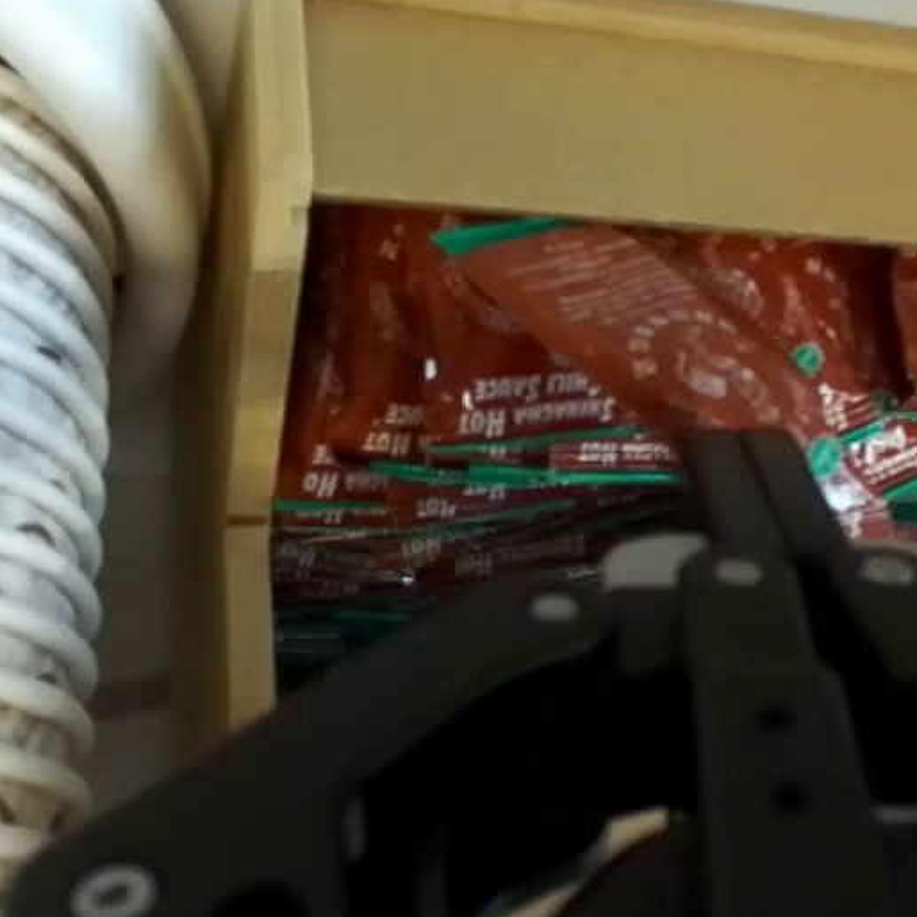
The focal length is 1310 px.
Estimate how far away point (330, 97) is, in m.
0.208
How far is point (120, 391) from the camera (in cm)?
26.7
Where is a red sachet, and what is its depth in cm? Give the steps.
Location: (653, 339)
Edge pixels: (638, 413), (723, 305)
Apparent span = √((723 − 638)² + (413 − 305)²) = 137 px
True span ≈ 2.3 cm
Distance = focal length × true span / apparent span = 1310 × 2.3 / 137 = 22.0 cm
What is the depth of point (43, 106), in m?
0.204
